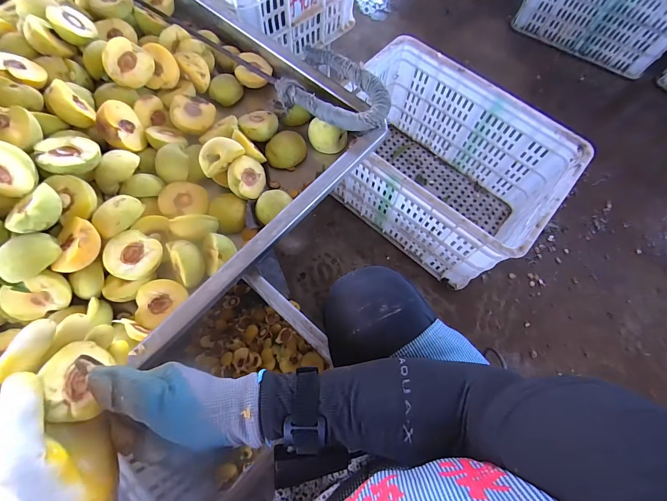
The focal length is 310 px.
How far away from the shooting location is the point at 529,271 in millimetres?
907

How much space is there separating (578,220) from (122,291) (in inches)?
48.32

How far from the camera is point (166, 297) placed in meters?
0.374

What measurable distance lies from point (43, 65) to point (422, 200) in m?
0.648

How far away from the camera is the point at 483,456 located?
236mm

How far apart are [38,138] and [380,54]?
2.317 feet

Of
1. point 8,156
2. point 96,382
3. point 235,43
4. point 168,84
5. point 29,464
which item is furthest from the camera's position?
point 235,43

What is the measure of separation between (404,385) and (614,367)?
35.76 inches

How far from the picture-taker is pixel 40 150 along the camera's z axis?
36.2 cm

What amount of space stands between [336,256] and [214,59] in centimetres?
52.9

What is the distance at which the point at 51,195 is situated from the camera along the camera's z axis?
33.7cm

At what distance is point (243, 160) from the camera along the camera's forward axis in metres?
0.423

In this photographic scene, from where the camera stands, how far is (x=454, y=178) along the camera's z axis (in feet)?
3.236

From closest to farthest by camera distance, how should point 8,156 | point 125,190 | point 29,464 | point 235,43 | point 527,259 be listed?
point 29,464
point 8,156
point 125,190
point 235,43
point 527,259

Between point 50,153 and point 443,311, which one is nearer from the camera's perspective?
point 50,153

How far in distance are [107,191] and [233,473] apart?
56.7cm

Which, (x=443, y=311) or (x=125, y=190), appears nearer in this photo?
(x=125, y=190)

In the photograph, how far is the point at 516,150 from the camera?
2.724 feet

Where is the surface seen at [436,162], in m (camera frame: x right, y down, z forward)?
(0.332, -0.282, 1.007)

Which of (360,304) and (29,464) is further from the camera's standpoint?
(360,304)

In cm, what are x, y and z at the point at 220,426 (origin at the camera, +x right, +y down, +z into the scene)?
(-9.4, 14.6, 25.9)

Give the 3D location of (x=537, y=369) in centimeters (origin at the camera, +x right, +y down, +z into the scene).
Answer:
(52.2, 30.5, 80.1)

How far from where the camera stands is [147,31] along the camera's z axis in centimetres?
54.8
